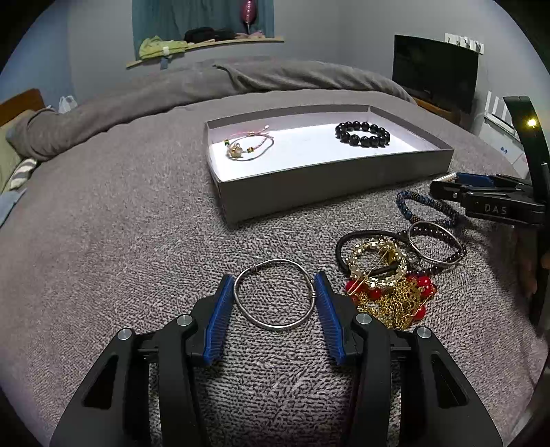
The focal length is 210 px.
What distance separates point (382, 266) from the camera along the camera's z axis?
121mm

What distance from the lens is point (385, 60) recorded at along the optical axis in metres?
1.274

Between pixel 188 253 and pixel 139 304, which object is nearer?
pixel 139 304

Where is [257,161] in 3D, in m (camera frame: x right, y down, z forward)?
(-0.019, -0.073, 0.229)

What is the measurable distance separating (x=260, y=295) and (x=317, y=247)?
49 millimetres

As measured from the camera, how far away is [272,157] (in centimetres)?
23.4

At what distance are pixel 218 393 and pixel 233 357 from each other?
0.068 ft

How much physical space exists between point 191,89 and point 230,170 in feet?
1.773

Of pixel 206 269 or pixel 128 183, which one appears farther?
pixel 128 183

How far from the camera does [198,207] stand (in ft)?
0.589

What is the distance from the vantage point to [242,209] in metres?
0.147

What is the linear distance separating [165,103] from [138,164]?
0.415 metres

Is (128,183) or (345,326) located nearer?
(345,326)

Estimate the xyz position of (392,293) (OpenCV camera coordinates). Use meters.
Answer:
(0.067, 0.037, 0.103)

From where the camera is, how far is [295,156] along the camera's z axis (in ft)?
0.771

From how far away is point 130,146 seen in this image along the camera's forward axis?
33.8cm

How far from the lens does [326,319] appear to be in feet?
0.292
